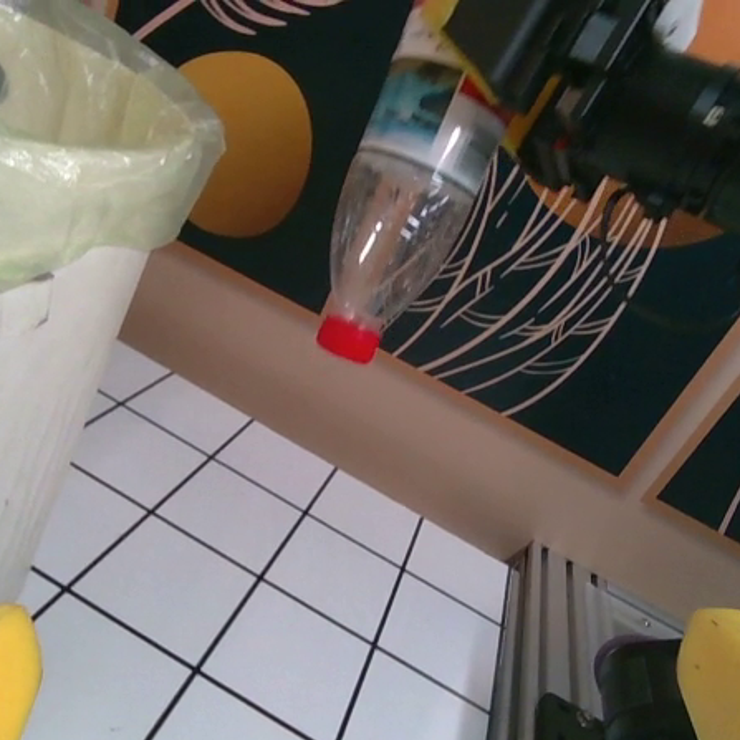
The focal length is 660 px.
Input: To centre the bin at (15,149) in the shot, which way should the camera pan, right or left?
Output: left
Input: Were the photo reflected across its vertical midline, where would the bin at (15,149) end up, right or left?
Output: right
